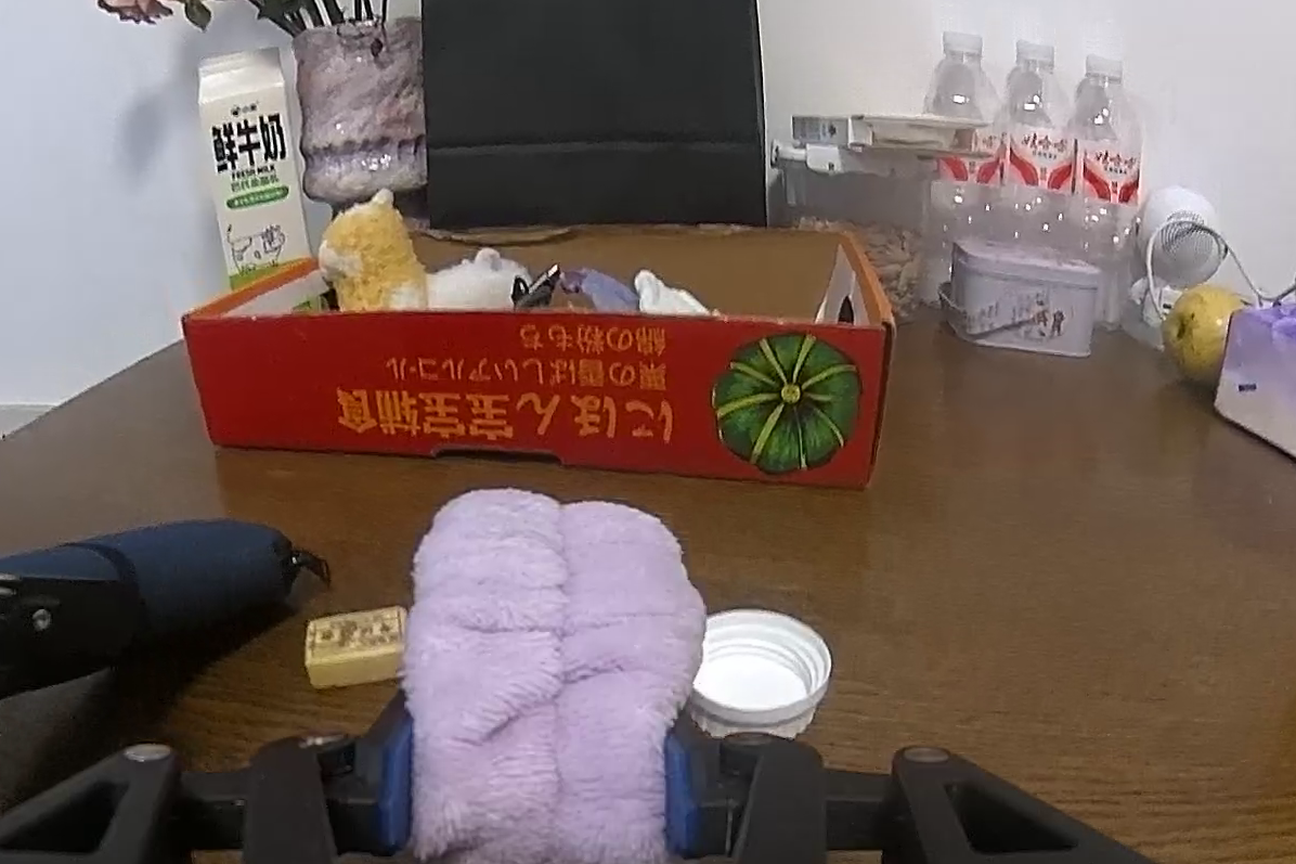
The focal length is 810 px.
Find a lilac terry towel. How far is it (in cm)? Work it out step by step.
Position in the image: (555, 628)
Edges: (403, 684), (682, 705)
Size in pixels = sqrt((682 - 403)**2 + (705 - 684)**2) = 280 px
Physical size ~ 4.3 cm
Depth = focal length * physical size / size in pixels = 810 * 4.3 / 280 = 12.4 cm
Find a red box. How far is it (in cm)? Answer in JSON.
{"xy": [778, 398], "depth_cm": 30.1}
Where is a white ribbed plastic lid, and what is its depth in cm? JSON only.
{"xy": [765, 661], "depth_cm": 20.1}
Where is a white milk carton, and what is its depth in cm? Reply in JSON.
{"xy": [242, 94], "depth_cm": 54.5}
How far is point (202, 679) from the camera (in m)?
0.234
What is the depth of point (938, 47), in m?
0.504
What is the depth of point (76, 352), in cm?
94.6
